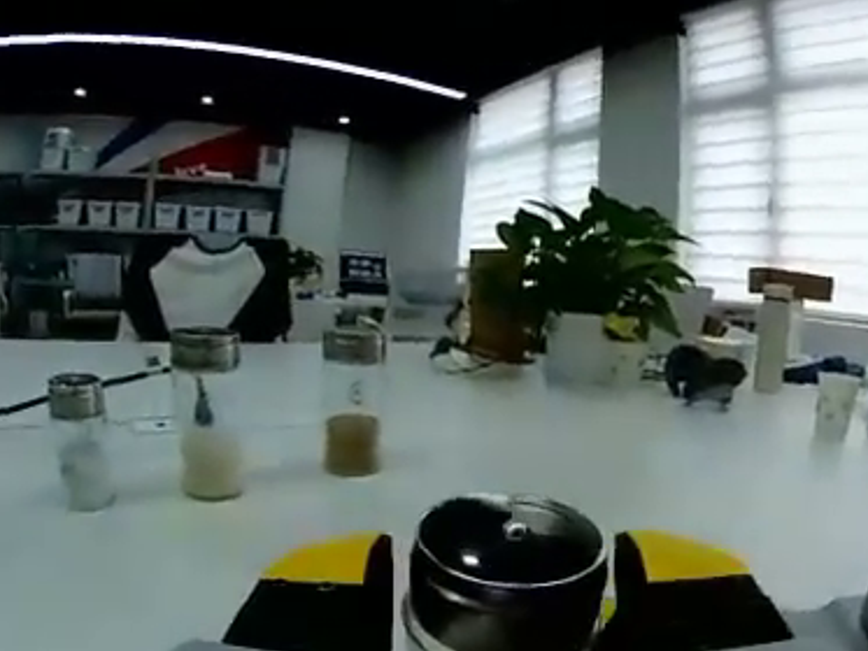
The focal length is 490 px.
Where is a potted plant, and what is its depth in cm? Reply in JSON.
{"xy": [599, 268], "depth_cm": 84.7}
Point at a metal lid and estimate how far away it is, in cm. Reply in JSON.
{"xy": [201, 347], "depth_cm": 28.7}
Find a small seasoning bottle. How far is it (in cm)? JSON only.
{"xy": [350, 347], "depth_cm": 38.1}
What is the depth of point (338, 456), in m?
0.384
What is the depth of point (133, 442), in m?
0.355
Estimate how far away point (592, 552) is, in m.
0.095
